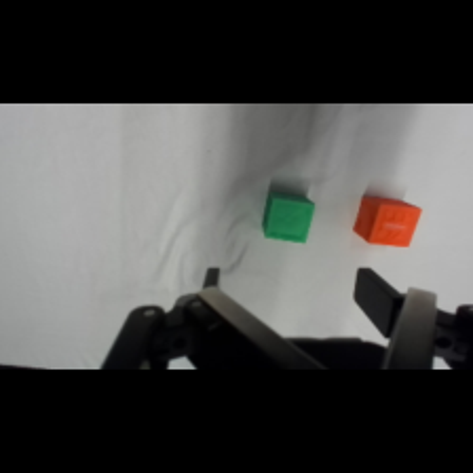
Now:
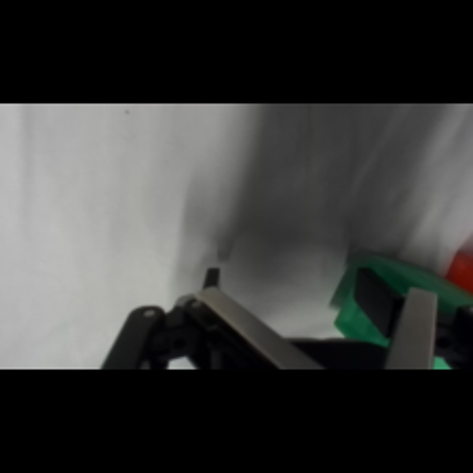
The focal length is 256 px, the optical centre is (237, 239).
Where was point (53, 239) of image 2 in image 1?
[177, 212]
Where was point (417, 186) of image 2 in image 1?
[337, 168]
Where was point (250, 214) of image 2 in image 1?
[265, 189]
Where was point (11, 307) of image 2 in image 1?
[156, 248]
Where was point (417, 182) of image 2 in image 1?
[337, 167]
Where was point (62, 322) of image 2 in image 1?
[180, 253]
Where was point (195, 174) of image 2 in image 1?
[239, 174]
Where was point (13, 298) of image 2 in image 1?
[157, 243]
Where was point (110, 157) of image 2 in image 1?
[202, 171]
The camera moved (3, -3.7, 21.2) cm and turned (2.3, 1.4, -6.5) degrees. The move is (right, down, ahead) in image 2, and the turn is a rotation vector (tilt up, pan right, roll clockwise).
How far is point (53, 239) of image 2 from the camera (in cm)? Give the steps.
In image 1: (177, 212)
Lens distortion: small
With the camera's turn undone = (177, 212) rotated by (-2.3, -1.4, 6.5) degrees = (174, 215)
Disparity in x = 174 - 53 = 121 px
Pixels from centre = 174 - 237 = -63 px
Depth = (focal length · move right - pixels from centre · move ahead) / disparity = (256 · 3 - (-63) · 21.2) / 121 = (768 - (-1335.6)) / 121 = 2103.6 / 121 = 17.4 cm
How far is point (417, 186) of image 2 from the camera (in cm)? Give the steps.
In image 1: (337, 168)
Lens distortion: small
With the camera's turn undone = (337, 168) rotated by (-2.3, -1.4, 6.5) degrees = (336, 191)
Disparity in x = 336 - 417 = -81 px
Pixels from centre = 336 - 237 = 99 px
Depth = (focal length · move right - pixels from centre · move ahead) / disparity = (256 · 3 - 99 · 21.2) / (-81) = (768 - 2098.8) / (-81) = -1330.8 / (-81) = 16.4 cm
